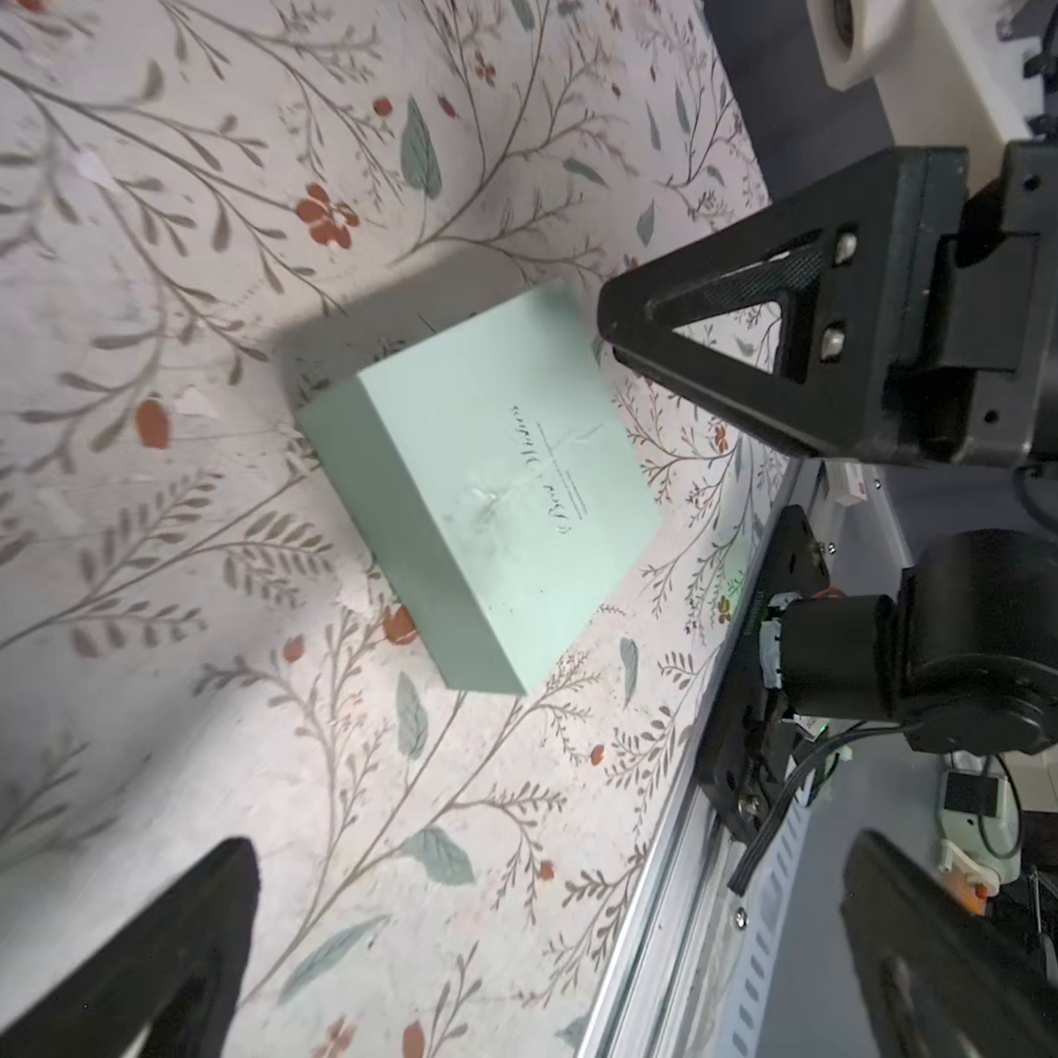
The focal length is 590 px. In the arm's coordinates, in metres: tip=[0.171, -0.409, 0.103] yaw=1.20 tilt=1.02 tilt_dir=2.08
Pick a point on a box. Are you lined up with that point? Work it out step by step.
Box: pixel (468, 443)
Spot straight below the gripper: (303, 799)
Gap right in the picture: about 0.019 m
Gap up in the picture: about 0.087 m
Picture right, in the arm's axes = (cos(yaw), sin(yaw)) = (cos(1.20), sin(1.20)) = (0.362, 0.932)
Picture up, in the arm's axes = (-sin(yaw), cos(yaw)) = (-0.932, 0.362)
Move = gap right * picture right + gap up * picture up = 0.019 * (0.362, 0.932) + 0.087 * (-0.932, 0.362) = (-0.074, 0.049) m
Goal = tip + move = (0.171, -0.409) + (-0.074, 0.049) = (0.097, -0.360) m
Length of the move = sqrt((-0.074)^2 + 0.049^2) = 0.089 m
Lined up (within 0.02 m)? 0.089 >= 0.02, so no
